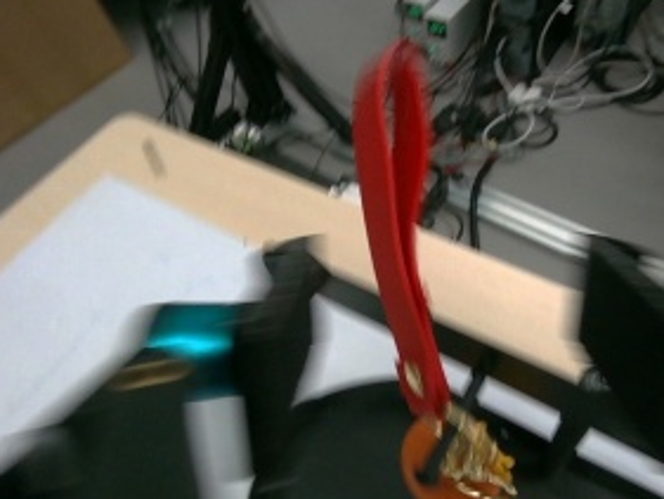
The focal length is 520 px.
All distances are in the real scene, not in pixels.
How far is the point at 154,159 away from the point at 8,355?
0.224m

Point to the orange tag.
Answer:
[443,488]

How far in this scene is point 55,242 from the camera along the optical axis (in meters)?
0.502

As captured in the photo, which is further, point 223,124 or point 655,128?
point 223,124

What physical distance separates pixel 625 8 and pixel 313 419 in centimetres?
144.4

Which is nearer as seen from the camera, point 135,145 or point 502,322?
point 502,322

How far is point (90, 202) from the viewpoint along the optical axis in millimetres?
524

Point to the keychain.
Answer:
[402, 230]

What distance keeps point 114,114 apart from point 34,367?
1462 millimetres

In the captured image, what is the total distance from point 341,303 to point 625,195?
45.56 inches

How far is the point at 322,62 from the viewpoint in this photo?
1683 millimetres

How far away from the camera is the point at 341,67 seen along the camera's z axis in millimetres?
1651

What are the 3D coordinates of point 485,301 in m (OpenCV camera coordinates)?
(0.110, 0.037, 0.358)

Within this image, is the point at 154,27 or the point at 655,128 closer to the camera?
the point at 154,27

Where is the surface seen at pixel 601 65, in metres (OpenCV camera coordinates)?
(0.754, -0.518, 1.358)

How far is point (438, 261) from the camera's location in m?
0.390

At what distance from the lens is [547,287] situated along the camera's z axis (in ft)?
1.154

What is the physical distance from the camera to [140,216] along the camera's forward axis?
49.5 cm

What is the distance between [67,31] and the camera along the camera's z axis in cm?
168.2
